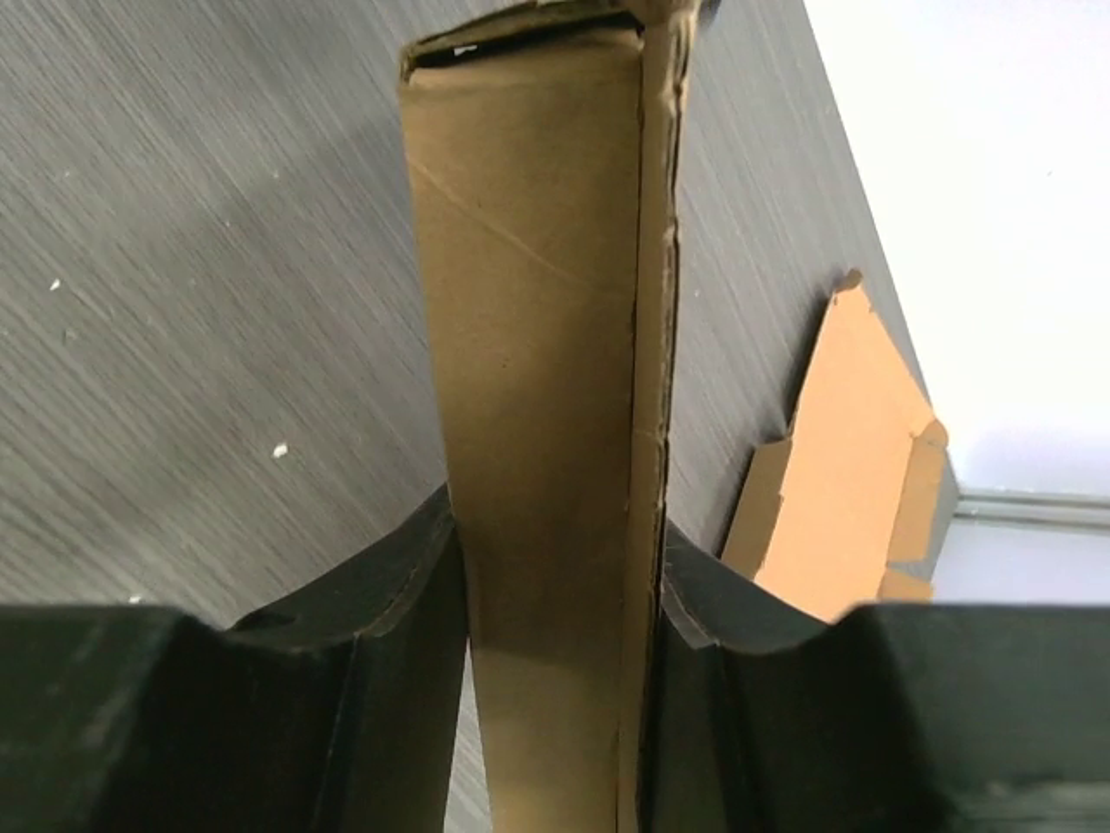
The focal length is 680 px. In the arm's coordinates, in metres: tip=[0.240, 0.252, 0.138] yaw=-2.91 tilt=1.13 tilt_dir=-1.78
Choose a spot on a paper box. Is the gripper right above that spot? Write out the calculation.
Paper box: at (541, 111)
Spot straight below the gripper: (313, 487)
Offset right in the image ≈ -0.046 m (measured in the arm's xy plane; from this camera angle, the point appears right of the landing spot)
Offset up in the image ≈ 0.051 m
Image right, in the arm's axes = (cos(yaw), sin(yaw)) = (cos(-2.91), sin(-2.91)) = (-0.973, -0.230)
Image up, in the arm's axes = (-sin(yaw), cos(yaw)) = (0.230, -0.973)
Move = offset right * image right + offset up * image up = -0.046 * (-0.973, -0.230) + 0.051 * (0.230, -0.973) = (0.056, -0.039) m
New position = tip + move = (0.240, 0.252) + (0.056, -0.039) = (0.296, 0.213) m
Distance to move = sqrt(0.056^2 + (-0.039)^2) = 0.068 m
Lined up (within 0.02 m)? 0.068 >= 0.02, so no
